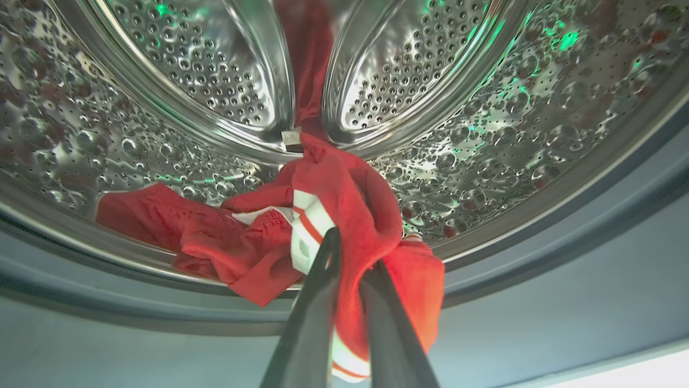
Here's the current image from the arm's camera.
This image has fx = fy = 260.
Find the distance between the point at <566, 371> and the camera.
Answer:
The distance from the camera to the point at <566, 371> is 10.8 cm.
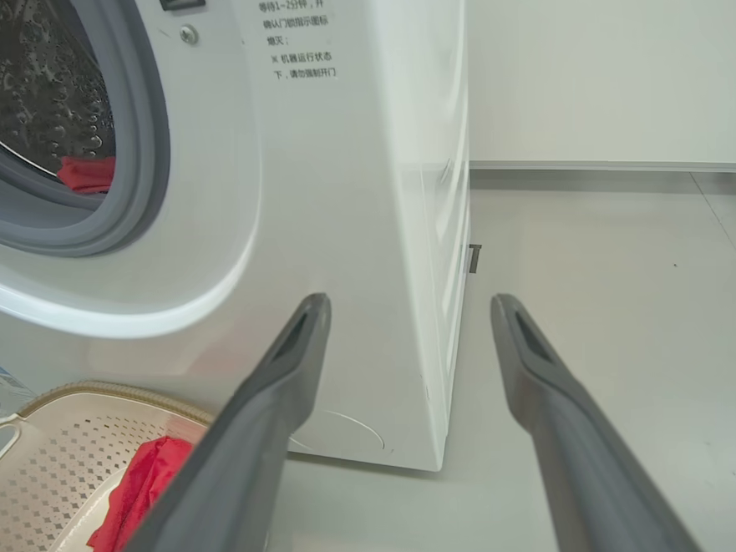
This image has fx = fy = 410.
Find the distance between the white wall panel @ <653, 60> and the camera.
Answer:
The distance from the camera to the white wall panel @ <653, 60> is 58.3 cm.
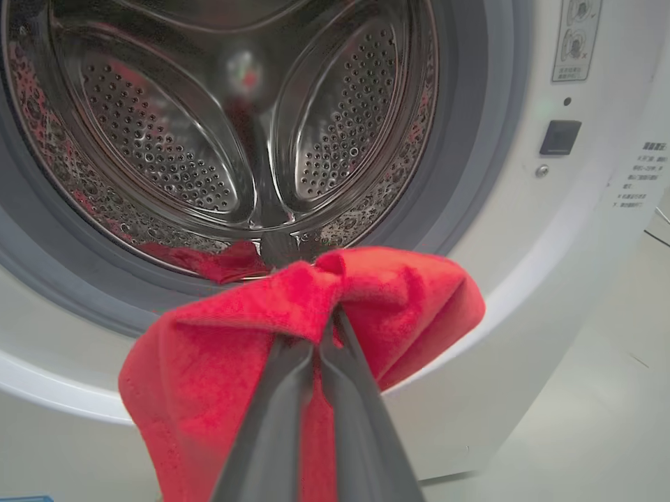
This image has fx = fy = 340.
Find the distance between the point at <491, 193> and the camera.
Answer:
The distance from the camera to the point at <491, 193> is 21.0 cm.
